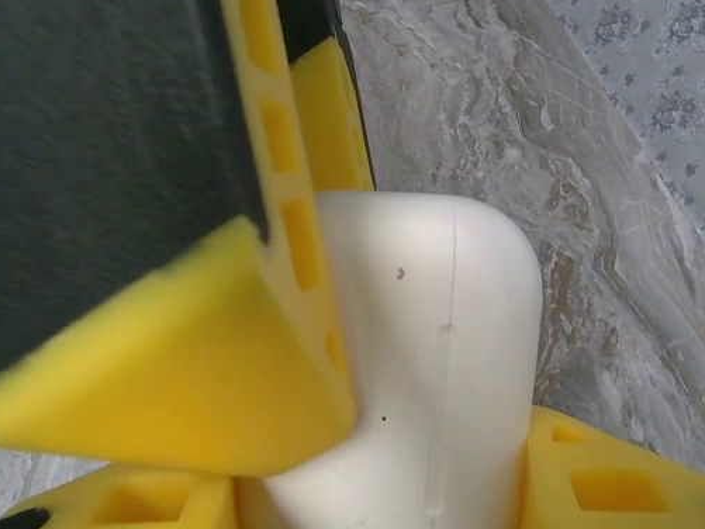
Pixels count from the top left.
(1) Please report the distance between the lens and the charging case near (439, 321). Tell me briefly.
Solution: I'd say 7.0 centimetres.
(2) distance camera the spot at pixel (449, 403)
Tell me briefly.
Solution: 7.1 centimetres or so.
(3) How do the spot at pixel (545, 242) and the spot at pixel (428, 518) compare, which is closer to the camera? Tell me briefly.
Solution: The closer one is the spot at pixel (428, 518).
